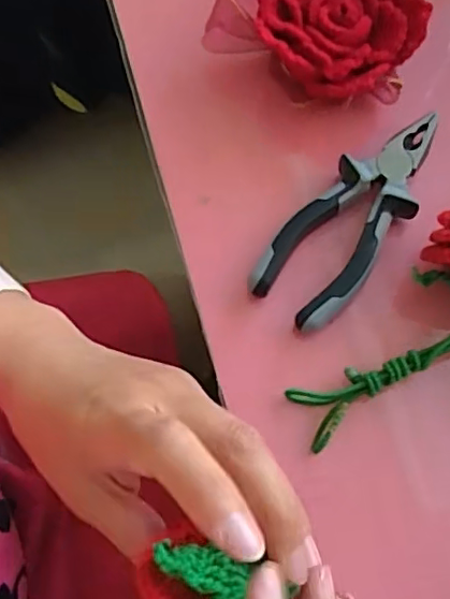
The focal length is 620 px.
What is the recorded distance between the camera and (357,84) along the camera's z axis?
349 mm

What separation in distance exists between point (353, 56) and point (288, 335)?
166mm

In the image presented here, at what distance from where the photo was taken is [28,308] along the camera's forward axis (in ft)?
0.99

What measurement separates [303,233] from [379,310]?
68 mm

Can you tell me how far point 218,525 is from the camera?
0.17 m

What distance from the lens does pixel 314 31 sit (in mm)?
361

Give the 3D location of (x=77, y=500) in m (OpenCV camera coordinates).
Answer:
(-0.057, 0.081, 0.253)

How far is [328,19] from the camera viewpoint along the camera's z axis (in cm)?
36.2

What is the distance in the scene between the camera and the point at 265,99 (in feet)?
1.37

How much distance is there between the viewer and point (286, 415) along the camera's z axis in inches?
13.36

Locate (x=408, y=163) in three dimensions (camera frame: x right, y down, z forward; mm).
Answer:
(110, -79, 354)

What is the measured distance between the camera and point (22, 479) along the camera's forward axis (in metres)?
0.51

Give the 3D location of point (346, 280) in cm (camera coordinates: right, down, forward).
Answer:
(6.9, -1.0, 33.7)

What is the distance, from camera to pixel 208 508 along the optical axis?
0.17m

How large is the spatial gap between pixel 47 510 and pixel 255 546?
390 millimetres
